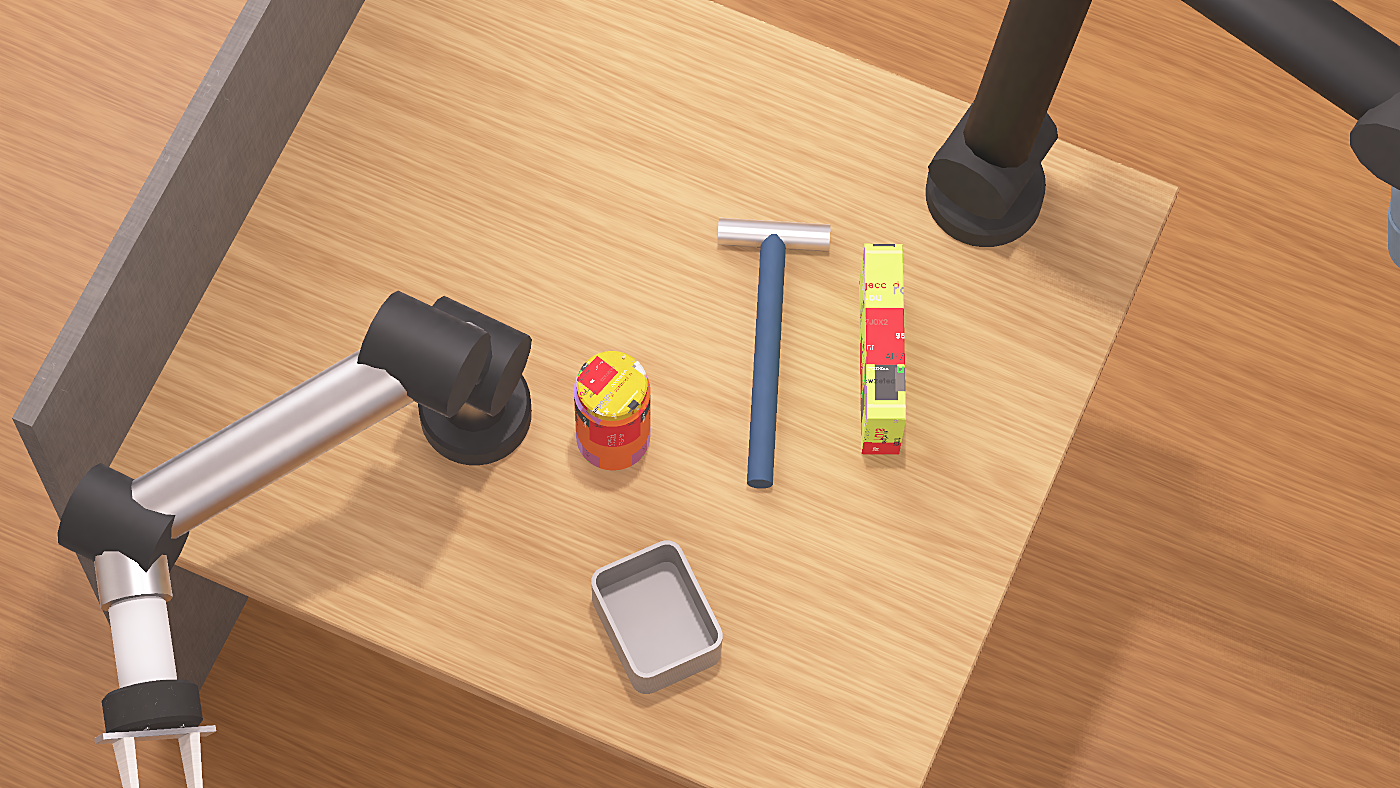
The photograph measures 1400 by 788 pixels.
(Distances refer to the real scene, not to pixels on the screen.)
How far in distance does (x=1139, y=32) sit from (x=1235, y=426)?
0.54m

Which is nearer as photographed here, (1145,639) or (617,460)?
(617,460)

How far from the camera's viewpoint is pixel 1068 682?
387.9 cm

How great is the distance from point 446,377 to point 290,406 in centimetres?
14.4

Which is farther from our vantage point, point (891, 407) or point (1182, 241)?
point (1182, 241)

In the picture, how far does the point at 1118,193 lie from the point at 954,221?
0.18 meters

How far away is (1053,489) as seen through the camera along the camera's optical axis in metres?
3.97

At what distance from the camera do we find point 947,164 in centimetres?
319.6

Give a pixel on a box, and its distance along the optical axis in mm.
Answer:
[882,349], 3155 mm

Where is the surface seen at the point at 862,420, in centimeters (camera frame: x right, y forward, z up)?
(15.6, 320.1, -2.5)

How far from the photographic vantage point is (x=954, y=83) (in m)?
4.17

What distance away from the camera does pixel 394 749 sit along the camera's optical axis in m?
3.84

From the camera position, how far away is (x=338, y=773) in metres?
3.82

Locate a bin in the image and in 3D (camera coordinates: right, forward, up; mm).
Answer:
[656, 617], at (-41, 3146, -211)

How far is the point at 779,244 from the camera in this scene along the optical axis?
3271 millimetres

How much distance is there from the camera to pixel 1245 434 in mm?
4001

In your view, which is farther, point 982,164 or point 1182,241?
point 1182,241

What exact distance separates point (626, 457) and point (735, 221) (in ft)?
0.90

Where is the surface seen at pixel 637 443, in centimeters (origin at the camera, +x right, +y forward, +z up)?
(-5.9, 315.7, -4.7)
